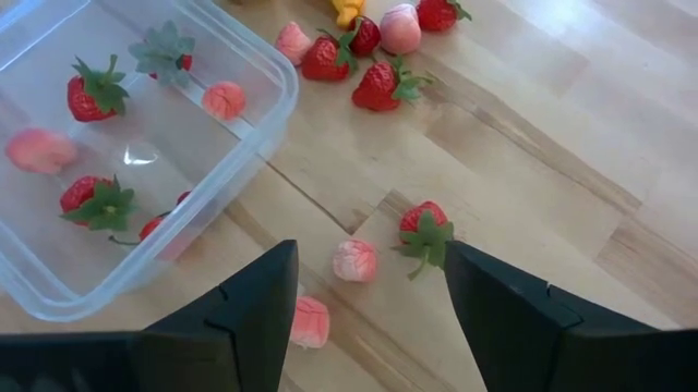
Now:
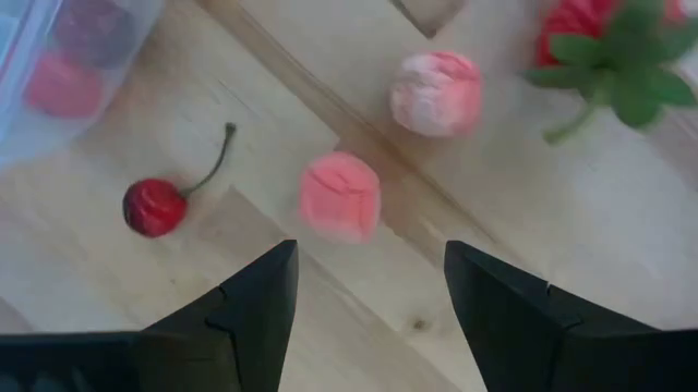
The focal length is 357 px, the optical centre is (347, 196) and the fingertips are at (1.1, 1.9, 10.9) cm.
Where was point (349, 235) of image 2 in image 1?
[312, 338]
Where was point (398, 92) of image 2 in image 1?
[336, 259]
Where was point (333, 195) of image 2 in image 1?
[303, 314]
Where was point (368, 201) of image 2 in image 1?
[323, 317]
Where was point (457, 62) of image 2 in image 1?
[362, 244]
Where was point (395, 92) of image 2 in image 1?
[334, 259]
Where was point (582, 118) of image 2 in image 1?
[421, 267]
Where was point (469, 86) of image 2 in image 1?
[369, 254]
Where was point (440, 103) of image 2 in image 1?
[356, 262]
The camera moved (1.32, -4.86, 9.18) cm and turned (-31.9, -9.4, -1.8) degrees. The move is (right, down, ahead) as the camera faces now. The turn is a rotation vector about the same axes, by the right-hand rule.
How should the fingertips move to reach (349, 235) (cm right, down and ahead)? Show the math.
Match in image 1: (312, 338)
Lens distortion: small
Without the rotation = (312, 338) rotated by (31.9, 9.4, 1.8) degrees = (371, 131)
Parallax in y = 131 - 235 = -104 px
Pixels from centre = 131 - 196 = -65 px
Depth = (focal length · move down - pixels from centre · move ahead) / parallax = (357 · (-4.86) - (-65) · 9.18) / (-104) = (-1735.02 - (-596.7)) / (-104) = -1138.32 / (-104) = 10.9 cm
Right of the camera = (x - centre x) · depth / focal length = (349 - 347) · 10.9 / 357 = 0.1 cm
Down from the camera = (y - centre y) · depth / focal length = (235 - 196) · 10.9 / 357 = 1.2 cm
Offset = (right, down, depth) - fingertips = (0.1, 1.2, 10.9) - (1.1, 1.9, 10.9) = (-1.0, -0.7, 0.0) cm
Would closing now pinch that exact spot? yes
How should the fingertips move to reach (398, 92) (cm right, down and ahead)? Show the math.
Match in image 1: (336, 259)
Lens distortion: small
Without the rotation = (336, 259) rotated by (31.9, 9.4, 1.8) degrees = (399, 52)
Parallax in y = 52 - 92 = -40 px
Pixels from centre = 52 - 196 = -144 px
Depth = (focal length · move down - pixels from centre · move ahead) / parallax = (357 · (-4.86) - (-144) · 9.18) / (-40) = (-1735.02 - (-1321.92)) / (-40) = -413.1 / (-40) = 10.3 cm
Right of the camera = (x - centre x) · depth / focal length = (398 - 347) · 10.3 / 357 = 1.5 cm
Down from the camera = (y - centre y) · depth / focal length = (92 - 196) · 10.3 / 357 = -3.0 cm
Offset = (right, down, depth) - fingertips = (1.5, -3.0, 10.3) - (1.1, 1.9, 10.9) = (0.4, -4.9, -0.6) cm
Would closing now pinch that exact spot? no
